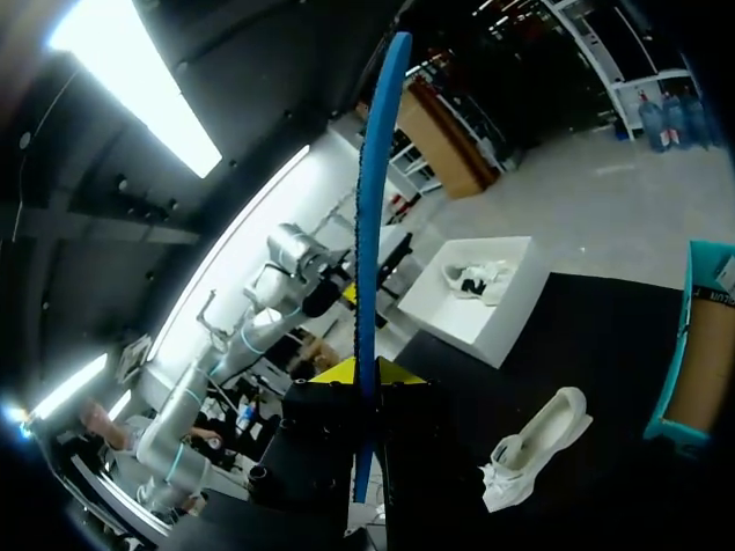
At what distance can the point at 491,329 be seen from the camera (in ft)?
1.526

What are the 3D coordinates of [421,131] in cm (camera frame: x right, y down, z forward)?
(77.7, -205.9, 301.9)

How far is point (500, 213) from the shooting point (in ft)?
7.741

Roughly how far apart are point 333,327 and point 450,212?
2595mm

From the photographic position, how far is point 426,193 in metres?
5.085

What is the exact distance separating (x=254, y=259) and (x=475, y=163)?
13.996ft

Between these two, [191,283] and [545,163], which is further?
[191,283]

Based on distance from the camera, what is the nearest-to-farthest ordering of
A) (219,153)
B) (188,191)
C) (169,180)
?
(219,153) → (169,180) → (188,191)

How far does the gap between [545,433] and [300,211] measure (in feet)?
16.359

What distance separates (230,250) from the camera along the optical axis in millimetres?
4361

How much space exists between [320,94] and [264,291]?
5.142 m

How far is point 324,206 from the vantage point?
4.810 metres

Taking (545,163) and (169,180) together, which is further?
(169,180)

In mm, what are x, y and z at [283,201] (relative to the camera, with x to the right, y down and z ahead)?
(-1708, -1478, 4595)

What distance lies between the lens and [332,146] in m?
4.673

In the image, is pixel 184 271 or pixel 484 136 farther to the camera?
pixel 184 271

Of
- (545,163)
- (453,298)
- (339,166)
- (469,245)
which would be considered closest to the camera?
(469,245)

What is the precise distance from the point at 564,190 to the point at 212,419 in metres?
4.141

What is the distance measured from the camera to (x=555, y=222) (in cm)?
157.5

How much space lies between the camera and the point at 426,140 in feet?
10.192

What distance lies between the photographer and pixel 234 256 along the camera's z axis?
14.390 feet

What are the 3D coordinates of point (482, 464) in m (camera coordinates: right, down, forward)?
(0.231, 0.386, 0.346)

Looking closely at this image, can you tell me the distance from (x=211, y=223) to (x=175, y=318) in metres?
2.170
